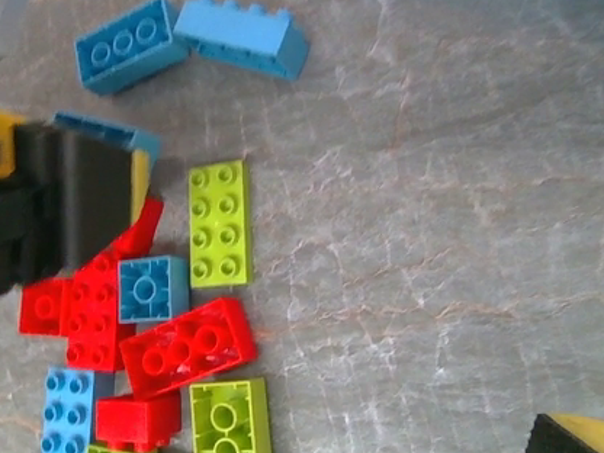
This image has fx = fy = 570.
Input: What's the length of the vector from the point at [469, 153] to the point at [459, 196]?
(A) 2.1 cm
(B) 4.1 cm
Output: (A) 2.1 cm
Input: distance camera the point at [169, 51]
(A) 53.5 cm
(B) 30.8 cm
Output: (B) 30.8 cm
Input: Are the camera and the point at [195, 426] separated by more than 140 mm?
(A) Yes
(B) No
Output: (A) Yes
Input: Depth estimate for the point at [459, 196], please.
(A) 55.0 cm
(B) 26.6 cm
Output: (B) 26.6 cm
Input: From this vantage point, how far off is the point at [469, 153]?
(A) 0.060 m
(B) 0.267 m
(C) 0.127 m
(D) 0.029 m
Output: (B) 0.267 m
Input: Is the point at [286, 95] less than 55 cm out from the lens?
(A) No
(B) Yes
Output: (B) Yes
